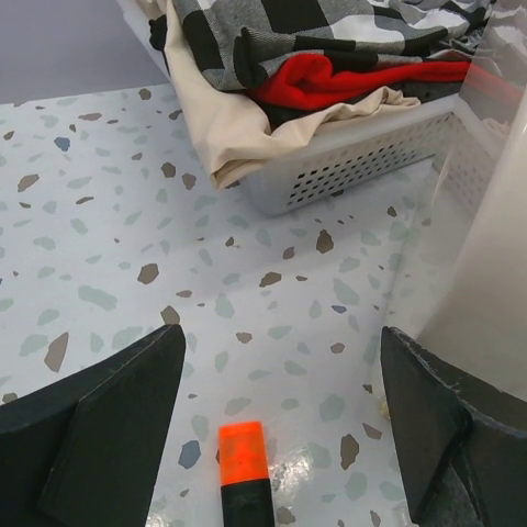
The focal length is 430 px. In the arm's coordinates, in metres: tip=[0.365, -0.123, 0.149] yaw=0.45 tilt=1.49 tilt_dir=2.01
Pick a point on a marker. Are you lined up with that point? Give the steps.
Marker: pixel (246, 488)
Where the gripper would land if lowered straight down: (272, 445)
Gap right in the image: about -0.014 m
Gap up in the image: about -0.026 m
Image right, in the arm's axes = (cos(yaw), sin(yaw)) = (cos(0.45), sin(0.45)) = (0.900, 0.435)
Image up, in the arm's axes = (-sin(yaw), cos(yaw)) = (-0.435, 0.900)
Move = gap right * image right + gap up * image up = -0.014 * (0.900, 0.435) + (-0.026) * (-0.435, 0.900) = (-0.001, -0.029) m
New position = tip + move = (0.365, -0.123) + (-0.001, -0.029) = (0.364, -0.152) m
Distance to move = sqrt((-0.001)^2 + (-0.029)^2) = 0.029 m
Lined up (within 0.02 m)? 0.029 >= 0.02, so no
